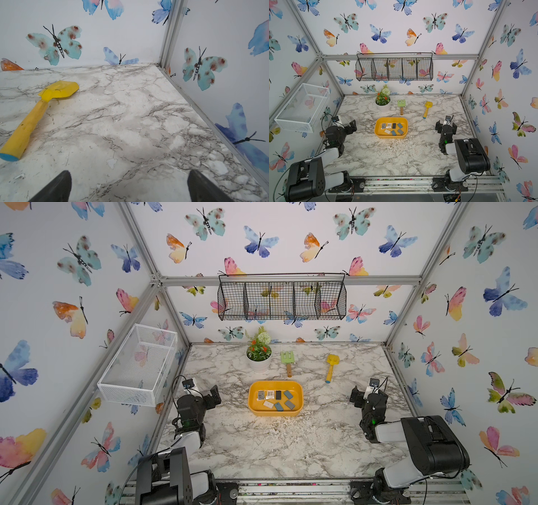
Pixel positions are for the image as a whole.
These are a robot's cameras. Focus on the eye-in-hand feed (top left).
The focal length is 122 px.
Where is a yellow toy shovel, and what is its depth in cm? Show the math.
Pixel: (36, 116)
Edges: (1, 158), (67, 81)
Size in the image = sqrt((67 - 1)^2 + (158 - 81)^2) = 101 px
Actual size ≈ 18.5 cm
Distance = focal length * actual size / size in the image = 122 * 18.5 / 101 = 22.3 cm
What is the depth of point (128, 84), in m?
0.352
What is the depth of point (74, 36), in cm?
37.6
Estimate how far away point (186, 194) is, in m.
0.169
